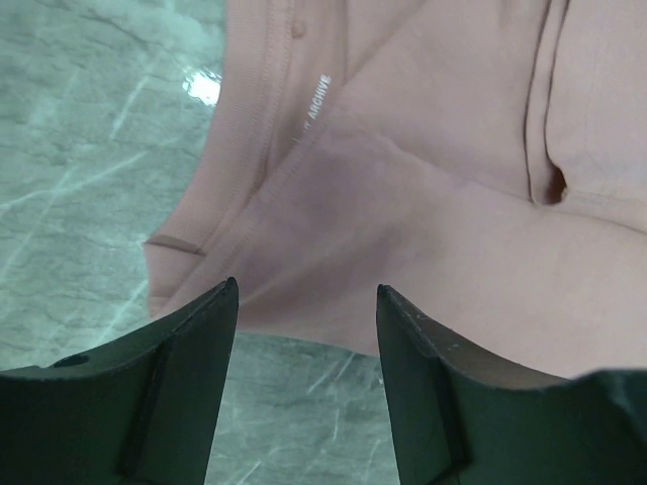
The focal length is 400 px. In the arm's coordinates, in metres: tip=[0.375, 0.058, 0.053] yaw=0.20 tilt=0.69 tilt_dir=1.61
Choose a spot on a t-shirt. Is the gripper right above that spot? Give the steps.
T-shirt: at (435, 233)
Spot straight below the gripper: (302, 277)
Gap right in the picture ≈ 0.061 m
Gap up in the picture ≈ 0.016 m
Picture right, in the arm's axes = (cos(yaw), sin(yaw)) = (cos(0.20), sin(0.20)) = (0.980, 0.199)
Picture up, in the arm's axes = (-sin(yaw), cos(yaw)) = (-0.199, 0.980)
Move = gap right · picture right + gap up · picture up = 0.061 · (0.980, 0.199) + 0.016 · (-0.199, 0.980) = (0.057, 0.028) m
Target = tip + move = (0.375, 0.058) + (0.057, 0.028) = (0.432, 0.086) m
Distance to move = √(0.057² + 0.028²) = 0.064 m
Lined up (within 0.02 m)? 0.064 ≥ 0.02, so no
